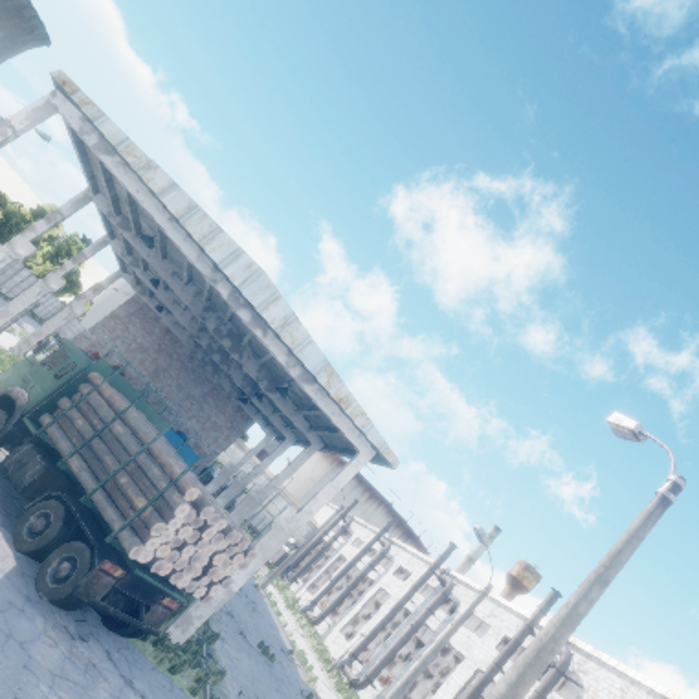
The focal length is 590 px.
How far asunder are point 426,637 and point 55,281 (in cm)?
6107

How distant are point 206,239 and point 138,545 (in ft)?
29.6

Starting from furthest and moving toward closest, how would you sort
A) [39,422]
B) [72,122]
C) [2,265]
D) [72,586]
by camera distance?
[2,265] > [72,122] > [39,422] > [72,586]

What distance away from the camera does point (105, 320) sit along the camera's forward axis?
36378 mm

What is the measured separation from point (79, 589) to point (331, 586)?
47.5 meters

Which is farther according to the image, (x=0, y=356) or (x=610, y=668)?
(x=0, y=356)

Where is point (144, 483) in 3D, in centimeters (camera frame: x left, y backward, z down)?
(441, -1286, 295)

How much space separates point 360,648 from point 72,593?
35837mm

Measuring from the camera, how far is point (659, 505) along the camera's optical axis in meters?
8.15

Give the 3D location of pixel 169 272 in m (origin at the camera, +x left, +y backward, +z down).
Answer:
(7.02, -24.22, -2.92)

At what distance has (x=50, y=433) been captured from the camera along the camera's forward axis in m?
14.7

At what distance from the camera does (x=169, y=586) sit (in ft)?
42.7

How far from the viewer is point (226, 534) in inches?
514

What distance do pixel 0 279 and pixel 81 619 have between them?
5998 centimetres

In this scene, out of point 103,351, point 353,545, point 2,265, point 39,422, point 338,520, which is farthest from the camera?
point 338,520

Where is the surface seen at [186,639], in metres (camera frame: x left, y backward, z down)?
(4.59, -16.28, 8.24)

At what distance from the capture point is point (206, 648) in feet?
60.4

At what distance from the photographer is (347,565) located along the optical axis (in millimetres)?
56133

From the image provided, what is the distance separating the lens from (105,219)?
87.4 ft

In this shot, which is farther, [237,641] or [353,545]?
[353,545]

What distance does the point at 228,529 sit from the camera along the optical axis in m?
13.1

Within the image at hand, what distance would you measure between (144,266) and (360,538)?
43477mm

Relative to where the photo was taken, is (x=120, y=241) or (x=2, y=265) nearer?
(x=2, y=265)
